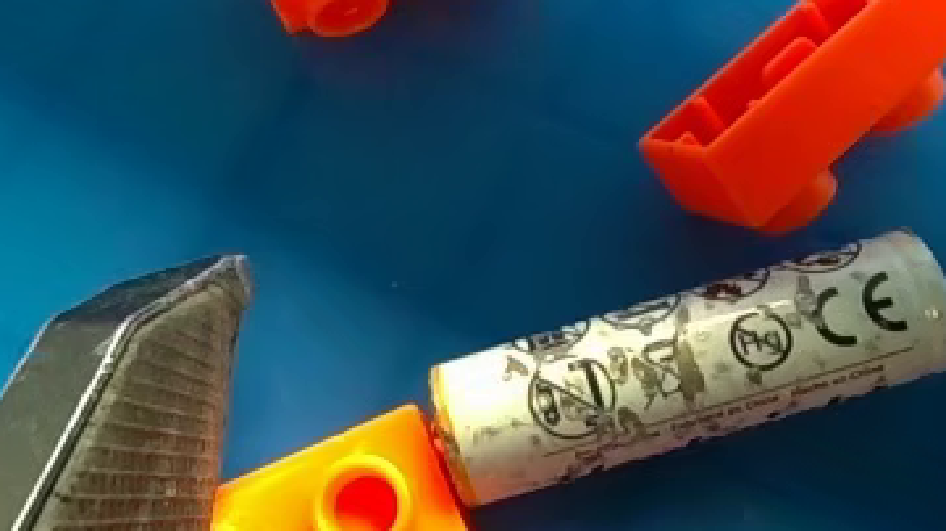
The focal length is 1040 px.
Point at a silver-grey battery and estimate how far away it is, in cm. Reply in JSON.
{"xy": [668, 371], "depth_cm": 9.5}
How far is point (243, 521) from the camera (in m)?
0.097
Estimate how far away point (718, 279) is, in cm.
11.0
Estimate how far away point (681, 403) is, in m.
0.095
